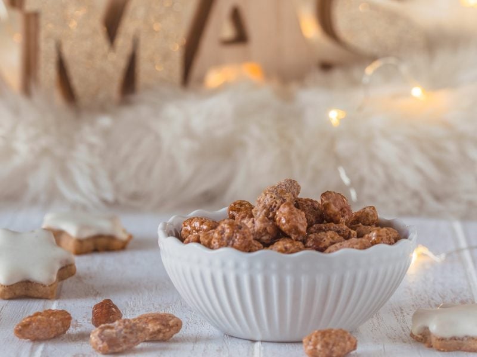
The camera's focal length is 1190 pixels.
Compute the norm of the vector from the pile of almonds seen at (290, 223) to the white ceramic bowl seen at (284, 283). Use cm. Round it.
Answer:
Just about 3 cm.
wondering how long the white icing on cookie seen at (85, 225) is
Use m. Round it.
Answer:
It's about 0.05 m long.
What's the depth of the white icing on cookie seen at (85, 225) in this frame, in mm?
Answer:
Roughly 655 mm.
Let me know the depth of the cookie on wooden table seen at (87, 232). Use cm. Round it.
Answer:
Its depth is about 65 cm.
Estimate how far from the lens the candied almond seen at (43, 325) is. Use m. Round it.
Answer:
The candied almond seen at (43, 325) sits about 0.51 m away.
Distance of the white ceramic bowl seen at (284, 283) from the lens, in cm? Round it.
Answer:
The white ceramic bowl seen at (284, 283) sits about 49 cm away.
